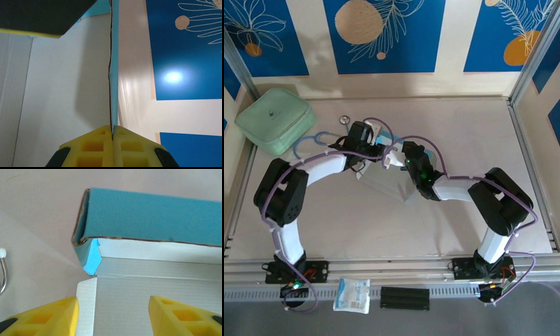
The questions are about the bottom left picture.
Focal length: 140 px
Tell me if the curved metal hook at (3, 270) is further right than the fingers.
No
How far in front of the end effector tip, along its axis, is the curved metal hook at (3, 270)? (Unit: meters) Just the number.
0.073
